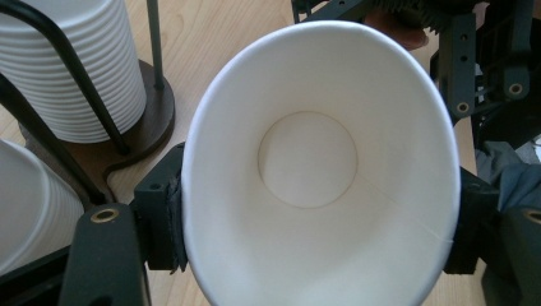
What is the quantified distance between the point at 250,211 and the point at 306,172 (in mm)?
40

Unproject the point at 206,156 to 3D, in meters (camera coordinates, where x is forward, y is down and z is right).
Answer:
(0.077, 0.001, -0.018)

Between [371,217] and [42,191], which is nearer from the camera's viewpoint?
[371,217]

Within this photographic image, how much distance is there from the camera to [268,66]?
0.079m

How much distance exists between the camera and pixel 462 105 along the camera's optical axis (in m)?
0.137

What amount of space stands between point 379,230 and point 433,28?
0.372 ft

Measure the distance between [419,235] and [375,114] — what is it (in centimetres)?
4.0

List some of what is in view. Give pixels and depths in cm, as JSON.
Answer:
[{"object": "cup", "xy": [319, 167], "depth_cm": 13.1}]

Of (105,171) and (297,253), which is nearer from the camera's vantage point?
(297,253)

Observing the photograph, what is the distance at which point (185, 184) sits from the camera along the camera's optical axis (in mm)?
71

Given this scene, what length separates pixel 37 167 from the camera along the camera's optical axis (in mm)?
133

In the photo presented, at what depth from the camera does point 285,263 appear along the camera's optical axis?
0.295 ft

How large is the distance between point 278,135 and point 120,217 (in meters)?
0.082

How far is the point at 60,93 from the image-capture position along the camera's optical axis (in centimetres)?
15.1

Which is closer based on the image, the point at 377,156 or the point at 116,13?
the point at 377,156

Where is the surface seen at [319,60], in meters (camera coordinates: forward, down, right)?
(0.082, -0.027, 0.014)

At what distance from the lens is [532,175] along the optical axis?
0.283 m

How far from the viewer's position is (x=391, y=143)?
0.091 meters
